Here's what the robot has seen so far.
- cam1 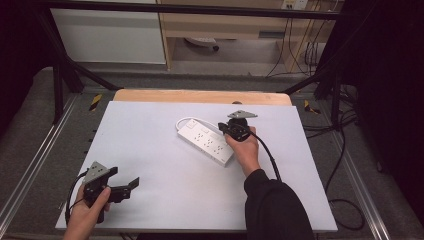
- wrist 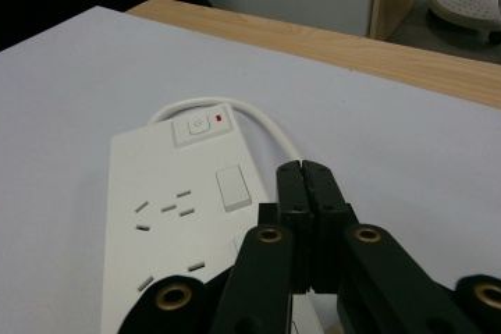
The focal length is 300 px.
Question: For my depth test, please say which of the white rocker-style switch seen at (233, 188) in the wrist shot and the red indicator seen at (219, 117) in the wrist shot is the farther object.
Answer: The red indicator.

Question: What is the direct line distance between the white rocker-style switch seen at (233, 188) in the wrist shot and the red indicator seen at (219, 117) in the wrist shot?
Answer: 60 mm.

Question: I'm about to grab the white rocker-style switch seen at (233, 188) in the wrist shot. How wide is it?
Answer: 13 mm.

